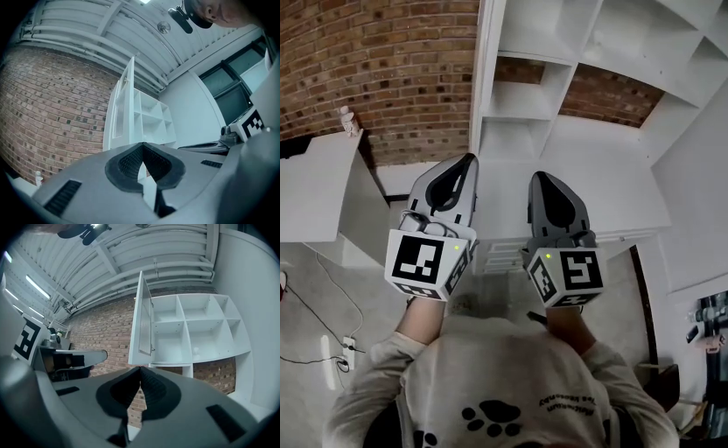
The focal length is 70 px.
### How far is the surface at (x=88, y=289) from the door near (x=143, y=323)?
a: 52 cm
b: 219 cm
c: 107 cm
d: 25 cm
b

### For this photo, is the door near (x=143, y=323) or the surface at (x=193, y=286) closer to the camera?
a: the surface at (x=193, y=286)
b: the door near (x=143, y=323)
b

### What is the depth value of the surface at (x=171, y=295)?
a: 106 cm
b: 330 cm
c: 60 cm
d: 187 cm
c

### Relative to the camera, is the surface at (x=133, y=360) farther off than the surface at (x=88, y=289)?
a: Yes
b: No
b

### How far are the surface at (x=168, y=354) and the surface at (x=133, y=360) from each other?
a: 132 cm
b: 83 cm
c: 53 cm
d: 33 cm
c

